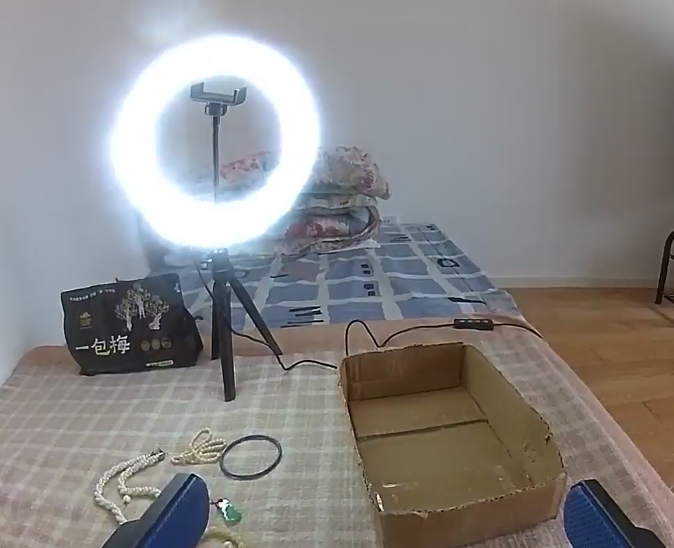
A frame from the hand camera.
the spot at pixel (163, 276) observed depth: 635 mm.
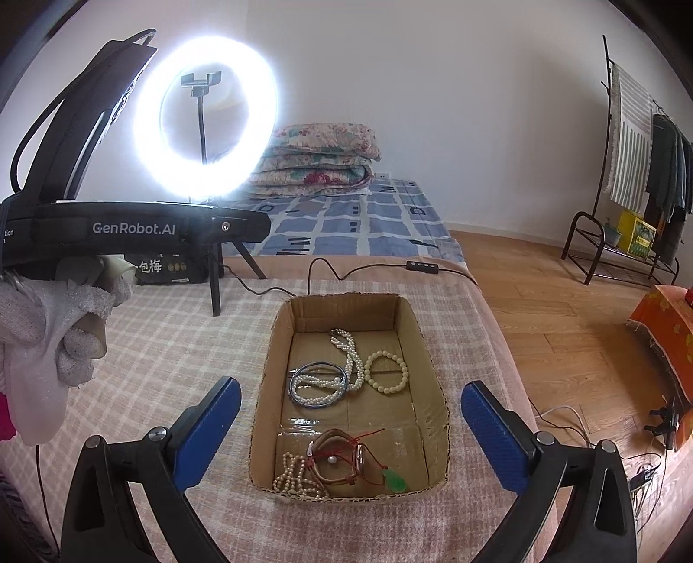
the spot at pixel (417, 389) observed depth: 291 mm.
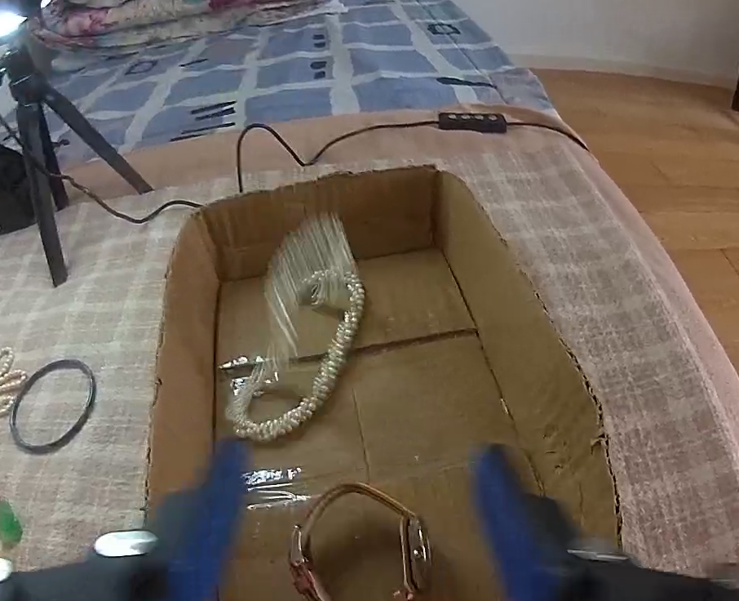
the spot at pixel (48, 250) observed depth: 364 mm.
